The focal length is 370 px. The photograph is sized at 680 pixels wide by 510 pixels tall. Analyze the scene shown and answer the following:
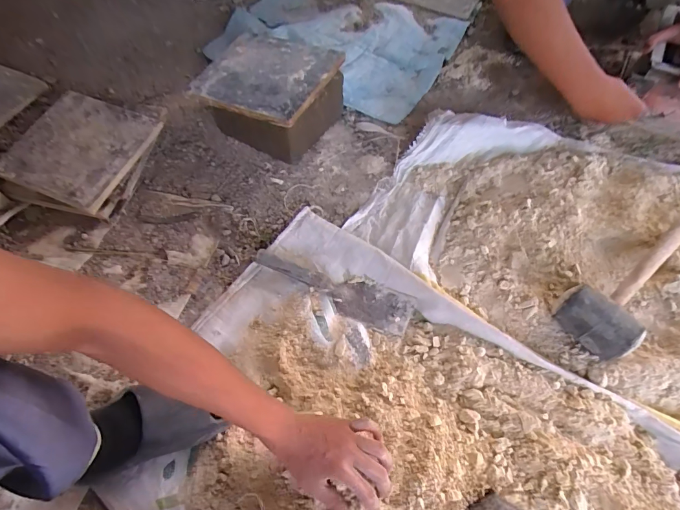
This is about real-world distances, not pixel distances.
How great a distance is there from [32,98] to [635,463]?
1302 mm

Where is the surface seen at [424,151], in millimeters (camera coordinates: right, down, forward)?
(164, -202, 752)

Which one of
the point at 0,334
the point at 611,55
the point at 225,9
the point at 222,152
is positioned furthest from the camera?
the point at 225,9

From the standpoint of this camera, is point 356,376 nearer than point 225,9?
Yes

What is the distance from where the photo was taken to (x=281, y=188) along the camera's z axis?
0.734 m

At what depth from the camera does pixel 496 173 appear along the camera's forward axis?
0.734 m

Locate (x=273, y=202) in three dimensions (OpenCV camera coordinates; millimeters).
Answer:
(-131, -100, 718)

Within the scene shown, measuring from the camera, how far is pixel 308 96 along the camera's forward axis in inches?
27.77

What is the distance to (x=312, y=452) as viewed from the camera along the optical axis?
38.8 centimetres

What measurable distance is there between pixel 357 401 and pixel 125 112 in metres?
0.731

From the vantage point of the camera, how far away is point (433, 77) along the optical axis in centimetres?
93.6

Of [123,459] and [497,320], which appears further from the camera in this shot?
[497,320]

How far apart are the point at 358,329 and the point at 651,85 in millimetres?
764

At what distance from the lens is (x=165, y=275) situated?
0.636 metres

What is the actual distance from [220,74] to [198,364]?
2.020ft

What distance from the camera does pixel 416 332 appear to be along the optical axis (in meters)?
0.565

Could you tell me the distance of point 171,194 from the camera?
2.388 ft

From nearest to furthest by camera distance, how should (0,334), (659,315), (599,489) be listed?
(0,334), (599,489), (659,315)

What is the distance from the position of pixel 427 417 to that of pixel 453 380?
6.8 centimetres

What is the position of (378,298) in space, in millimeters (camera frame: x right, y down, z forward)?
(62, 72, 597)

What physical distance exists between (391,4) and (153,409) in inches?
45.56

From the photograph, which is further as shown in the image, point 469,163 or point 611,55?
point 611,55

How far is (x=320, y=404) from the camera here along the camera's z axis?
1.615ft
